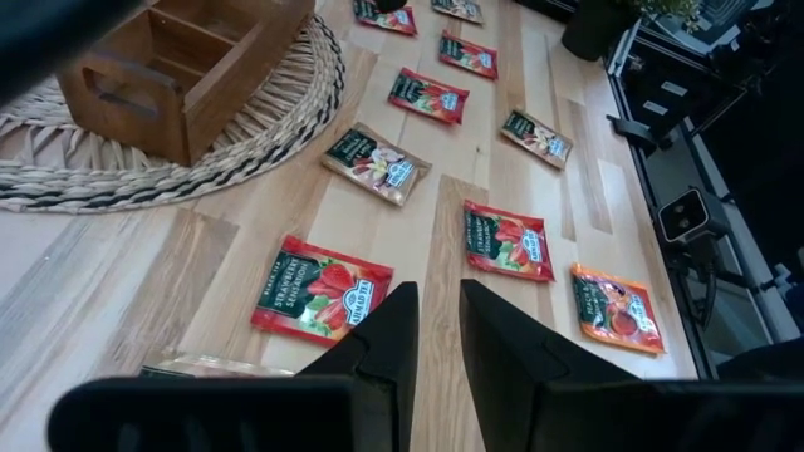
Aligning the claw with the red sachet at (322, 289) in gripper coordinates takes 6 cm left and 7 cm down.
